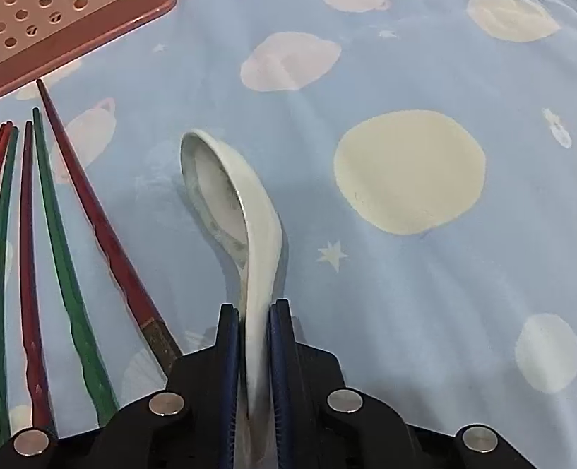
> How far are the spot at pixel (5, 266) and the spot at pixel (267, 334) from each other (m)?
Around 0.138 m, point to point.
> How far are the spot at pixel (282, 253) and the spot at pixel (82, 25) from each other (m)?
Around 0.216 m, point to point.
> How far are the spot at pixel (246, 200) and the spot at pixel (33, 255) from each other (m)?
Around 0.106 m, point to point.
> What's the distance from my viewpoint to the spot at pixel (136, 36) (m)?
I'd estimate 0.245 m.
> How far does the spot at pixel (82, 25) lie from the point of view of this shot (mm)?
Roughly 241 mm.
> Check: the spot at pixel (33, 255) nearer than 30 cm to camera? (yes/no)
yes
